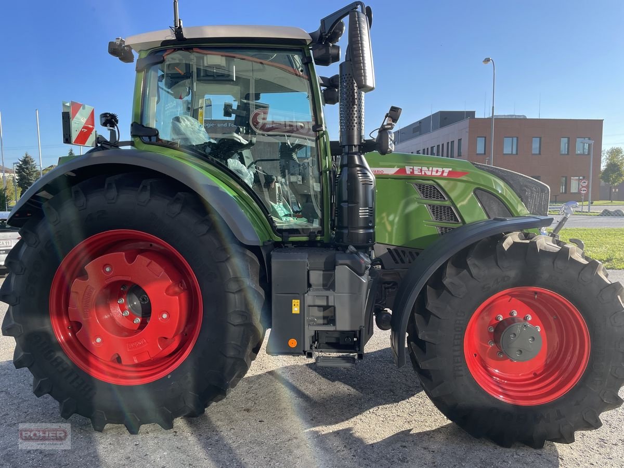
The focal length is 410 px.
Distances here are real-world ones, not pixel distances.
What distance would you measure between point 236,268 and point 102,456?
48.6 inches

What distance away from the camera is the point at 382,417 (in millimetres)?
2605

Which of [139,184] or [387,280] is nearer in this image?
[139,184]

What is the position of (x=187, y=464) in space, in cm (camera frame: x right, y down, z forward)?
(-65, 121, 214)

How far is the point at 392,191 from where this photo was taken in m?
2.92

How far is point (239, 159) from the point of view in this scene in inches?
108

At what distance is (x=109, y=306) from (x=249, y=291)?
0.95 meters

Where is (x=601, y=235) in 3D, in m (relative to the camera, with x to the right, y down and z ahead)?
(8.26, 0.05, 11.66)

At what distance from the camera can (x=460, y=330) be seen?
231cm

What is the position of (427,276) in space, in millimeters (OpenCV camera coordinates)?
(647, 241, 2299)

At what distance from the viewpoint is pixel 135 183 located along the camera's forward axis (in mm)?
2473

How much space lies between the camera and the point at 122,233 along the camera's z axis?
8.07 feet

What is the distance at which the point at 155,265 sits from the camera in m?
2.44

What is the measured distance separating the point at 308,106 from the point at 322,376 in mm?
2019

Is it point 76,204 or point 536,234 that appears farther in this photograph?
point 536,234

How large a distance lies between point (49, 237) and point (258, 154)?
1.36 m

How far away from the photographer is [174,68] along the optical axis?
276cm

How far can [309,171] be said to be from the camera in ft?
8.99

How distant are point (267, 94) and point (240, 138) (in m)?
0.34

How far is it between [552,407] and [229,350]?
1.84 metres
